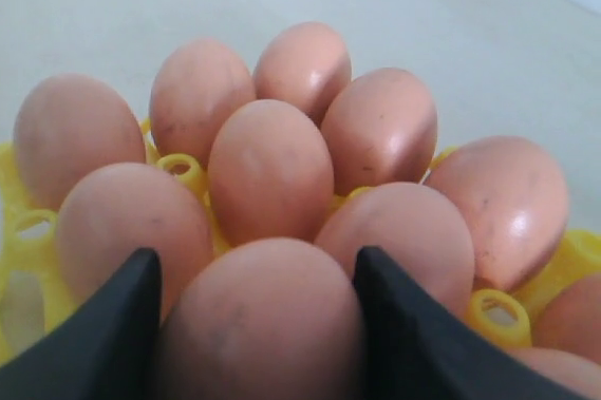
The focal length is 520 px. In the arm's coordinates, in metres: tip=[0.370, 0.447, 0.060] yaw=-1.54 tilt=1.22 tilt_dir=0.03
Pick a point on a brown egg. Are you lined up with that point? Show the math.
Brown egg: pixel (258, 338)
Going straight down, the gripper lands at: (258, 285)
Offset right in the image ~ -0.001 m
Offset up in the image ~ -0.024 m
Image right, in the arm's axes = (cos(yaw), sin(yaw)) = (cos(-1.54), sin(-1.54)) = (0.031, -1.000)
Image up, in the arm's axes = (-sin(yaw), cos(yaw)) = (1.000, 0.031)
Move = offset right * image right + offset up * image up = -0.001 * (0.031, -1.000) + (-0.024) * (1.000, 0.031) = (-0.024, 0.000) m
Goal = tip + move = (0.370, 0.447) + (-0.024, 0.000) = (0.346, 0.447) m
Length of the move = sqrt((-0.024)**2 + 0.000**2) = 0.024 m
Lined up (within 0.02 m)? 0.024 >= 0.02, so no
